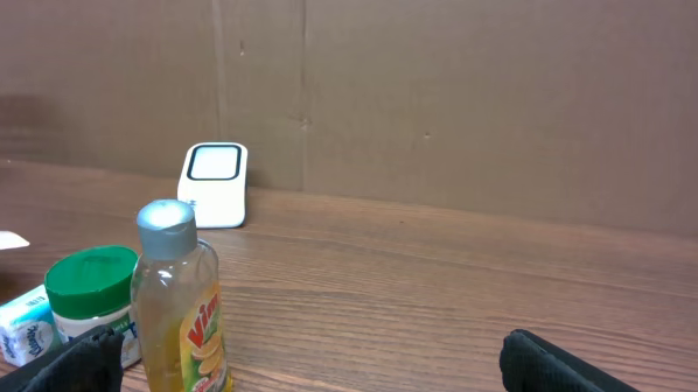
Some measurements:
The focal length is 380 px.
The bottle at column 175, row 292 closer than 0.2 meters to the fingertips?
Yes.
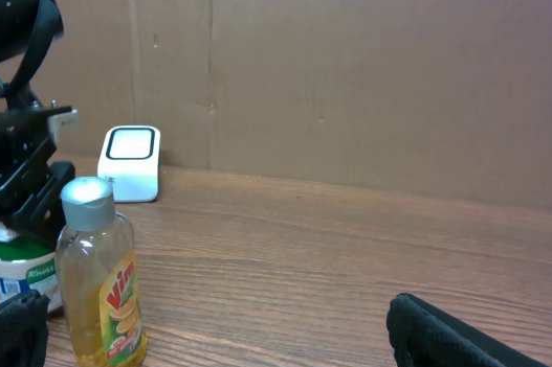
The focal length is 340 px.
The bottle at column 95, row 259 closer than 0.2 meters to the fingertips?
Yes.
